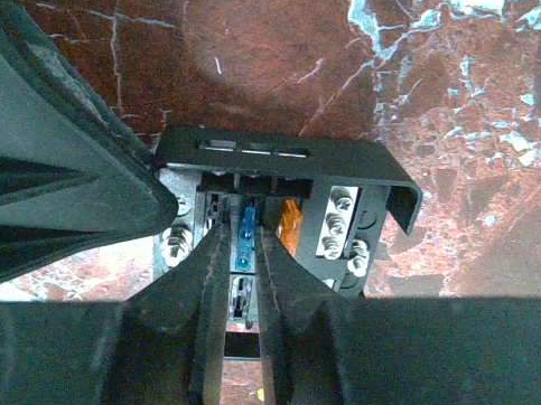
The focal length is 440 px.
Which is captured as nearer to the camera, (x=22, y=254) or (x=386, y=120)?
(x=22, y=254)

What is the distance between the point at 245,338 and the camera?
0.180m

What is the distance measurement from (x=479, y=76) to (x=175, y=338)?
0.151 metres

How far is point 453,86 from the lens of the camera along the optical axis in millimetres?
158

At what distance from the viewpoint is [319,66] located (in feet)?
0.489

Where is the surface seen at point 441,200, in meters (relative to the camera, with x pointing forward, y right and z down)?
(0.183, 0.070, -0.001)

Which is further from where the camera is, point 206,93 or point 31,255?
point 206,93

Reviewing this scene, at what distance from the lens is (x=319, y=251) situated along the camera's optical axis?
15.6 cm

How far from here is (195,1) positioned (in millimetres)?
134

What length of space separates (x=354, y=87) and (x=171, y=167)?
7.0 centimetres

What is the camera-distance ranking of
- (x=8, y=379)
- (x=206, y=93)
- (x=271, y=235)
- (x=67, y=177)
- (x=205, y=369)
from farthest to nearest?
(x=206, y=93) → (x=271, y=235) → (x=67, y=177) → (x=205, y=369) → (x=8, y=379)

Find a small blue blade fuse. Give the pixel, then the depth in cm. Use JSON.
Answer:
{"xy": [244, 224], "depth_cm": 14.9}

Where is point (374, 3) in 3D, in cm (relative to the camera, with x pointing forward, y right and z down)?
(14.0, 3.4, -6.4)

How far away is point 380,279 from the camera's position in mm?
202

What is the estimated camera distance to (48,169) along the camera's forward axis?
0.098 m

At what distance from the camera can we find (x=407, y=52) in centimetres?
14.9

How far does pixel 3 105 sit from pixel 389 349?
8.2 cm

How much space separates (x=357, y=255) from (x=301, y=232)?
0.025m

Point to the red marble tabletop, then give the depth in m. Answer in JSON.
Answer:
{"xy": [253, 19], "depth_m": 0.139}
